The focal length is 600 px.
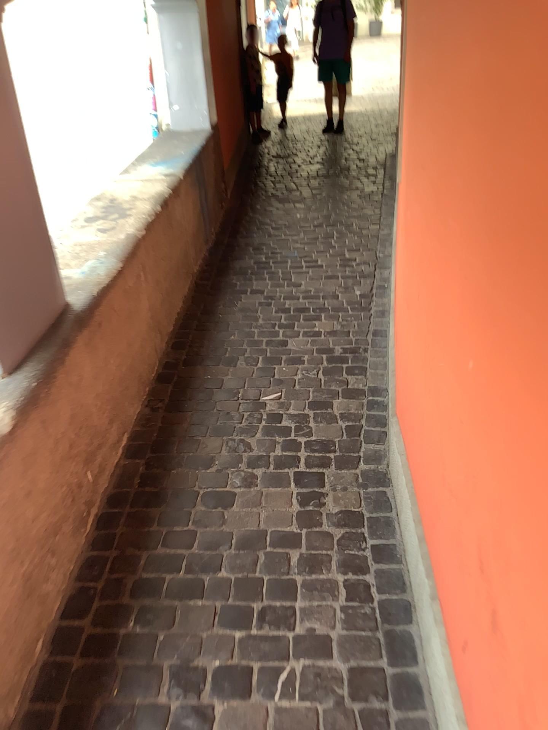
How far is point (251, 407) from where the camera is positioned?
8.14 ft

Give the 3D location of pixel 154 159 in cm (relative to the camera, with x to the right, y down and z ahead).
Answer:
(-76, -127, 389)

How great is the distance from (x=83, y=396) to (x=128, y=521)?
0.43 meters

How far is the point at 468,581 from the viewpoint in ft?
3.69

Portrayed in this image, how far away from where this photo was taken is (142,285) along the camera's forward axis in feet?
8.68

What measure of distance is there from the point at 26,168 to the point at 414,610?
5.21 feet

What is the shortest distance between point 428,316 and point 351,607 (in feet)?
2.68

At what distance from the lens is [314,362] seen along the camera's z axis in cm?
277

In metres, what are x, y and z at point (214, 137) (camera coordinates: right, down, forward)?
(-0.45, -1.68, 4.61)

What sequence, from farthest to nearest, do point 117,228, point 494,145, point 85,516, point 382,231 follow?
point 382,231
point 117,228
point 85,516
point 494,145

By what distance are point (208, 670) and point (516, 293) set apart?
4.00 feet

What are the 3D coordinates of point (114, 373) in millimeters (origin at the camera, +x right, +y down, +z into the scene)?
(-583, 61, 2223)

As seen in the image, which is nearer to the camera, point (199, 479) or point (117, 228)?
point (199, 479)

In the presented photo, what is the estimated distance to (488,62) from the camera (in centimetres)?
88

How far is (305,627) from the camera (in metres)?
1.60

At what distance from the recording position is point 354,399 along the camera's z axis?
248 cm

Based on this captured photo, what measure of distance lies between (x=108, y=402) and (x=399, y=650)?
1.24 metres

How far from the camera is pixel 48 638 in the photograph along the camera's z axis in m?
1.61

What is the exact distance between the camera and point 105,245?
98.4 inches

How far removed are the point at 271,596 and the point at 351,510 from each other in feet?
1.31

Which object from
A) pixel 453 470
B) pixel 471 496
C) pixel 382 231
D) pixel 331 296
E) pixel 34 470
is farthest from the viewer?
pixel 382 231

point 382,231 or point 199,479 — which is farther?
point 382,231

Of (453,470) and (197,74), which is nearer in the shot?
(453,470)
